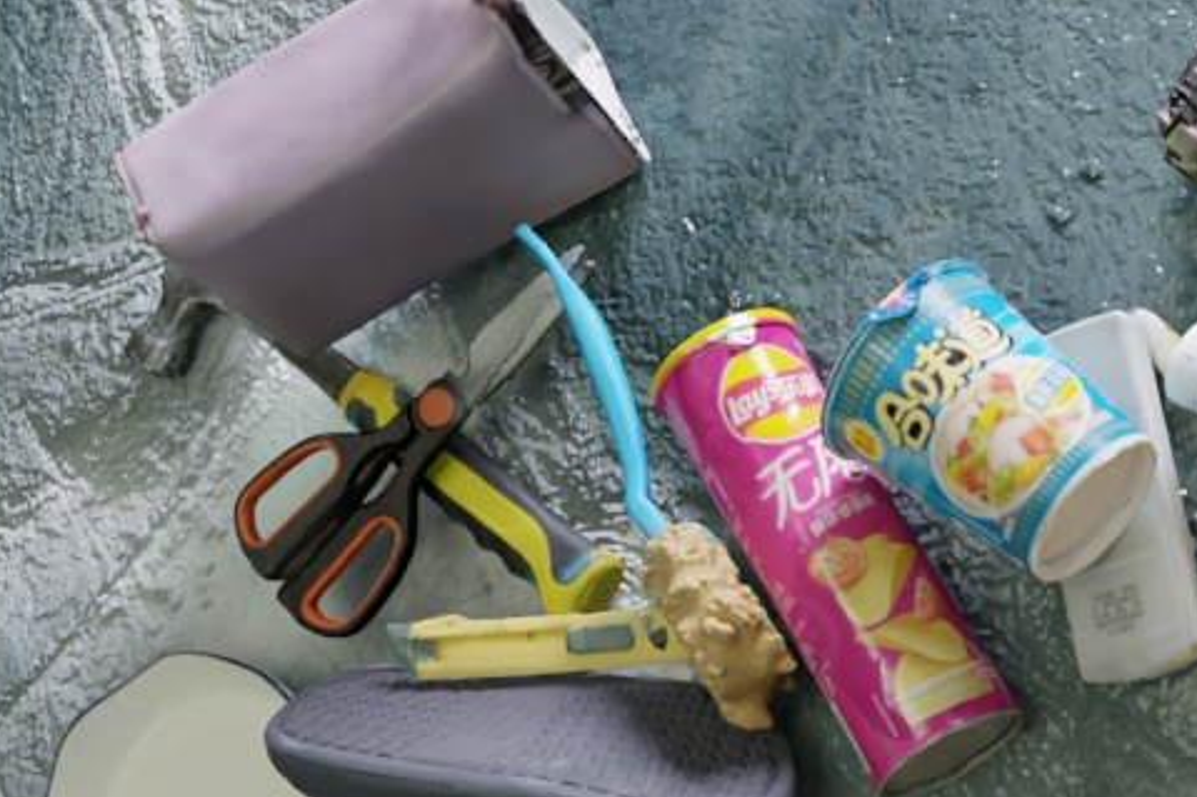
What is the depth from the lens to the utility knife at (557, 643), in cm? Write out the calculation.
Edges: (394, 651), (678, 638)
True span across the view ≈ 12.8 cm
Apparent span = √((678 - 394)² + (651 - 638)²) = 284 px
Focal length ≈ 2290 px
Distance from the camera = focal length × true span / apparent span = 2290 × 12.8 / 284 = 103.2 cm
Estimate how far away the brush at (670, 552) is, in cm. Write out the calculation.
Edges: (515, 228), (776, 693)
True span across the view ≈ 23.2 cm
Apparent span = √((776 - 515)² + (693 - 228)²) = 533 px
Distance from the camera = focal length × true span / apparent span = 2290 × 23.2 / 533 = 99.7 cm
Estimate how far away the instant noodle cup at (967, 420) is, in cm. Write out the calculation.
Edges: (865, 314), (1105, 553)
True span across the view ≈ 13.5 cm
Apparent span = √((1105 - 865)² + (553 - 314)²) = 339 px
Distance from the camera = focal length × true span / apparent span = 2290 × 13.5 / 339 = 91.2 cm
